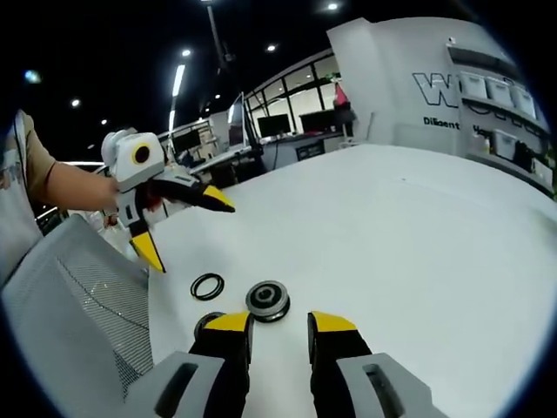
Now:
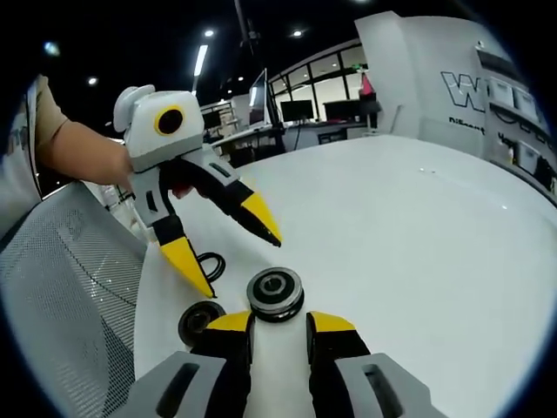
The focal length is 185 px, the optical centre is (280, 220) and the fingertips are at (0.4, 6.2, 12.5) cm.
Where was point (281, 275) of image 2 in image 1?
[271, 286]
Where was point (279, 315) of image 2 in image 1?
[272, 316]
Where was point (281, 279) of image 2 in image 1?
[271, 289]
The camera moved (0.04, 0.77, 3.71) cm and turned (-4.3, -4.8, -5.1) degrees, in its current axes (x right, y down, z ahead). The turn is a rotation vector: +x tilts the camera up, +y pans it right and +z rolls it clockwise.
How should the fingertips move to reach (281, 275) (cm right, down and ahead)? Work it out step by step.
Same point in image 1: (271, 286)
Lens distortion: small
With the camera's turn undone = (271, 286) rotated by (4.3, 4.8, 5.1) degrees = (281, 270)
Parallax in y = 270 − 275 = -5 px, too small to triangulate
Estimated depth ≈ 13.7 cm
Right of the camera = (x − centre x) × depth / focal length = (281 − 280) × 13.7 / 185 = 0.1 cm
Down from the camera = (y − centre y) × depth / focal length = (275 − 220) × 13.7 / 185 = 4.1 cm
From the fingertips = (right, down, depth) − fingertips = (0.1, 4.1, 13.7) − (0.4, 6.2, 12.5) = (-0.3, -2.1, 1.2) cm
Would closing now pinch that exact spot? no
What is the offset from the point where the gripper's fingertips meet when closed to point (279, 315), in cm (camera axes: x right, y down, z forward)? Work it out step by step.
Same point in image 1: (272, 316)
Lens distortion: too large to triangulate
Estimated depth ≈ 11.7 cm
Right of the camera ≈ -0.1 cm
Down from the camera ≈ 6.6 cm
From the fingertips = (right, down, depth) − fingertips = (-0.1, 6.6, 11.7) − (0.4, 6.2, 12.5) = (-0.5, 0.4, -0.8) cm
Would closing now pinch that exact spot? yes
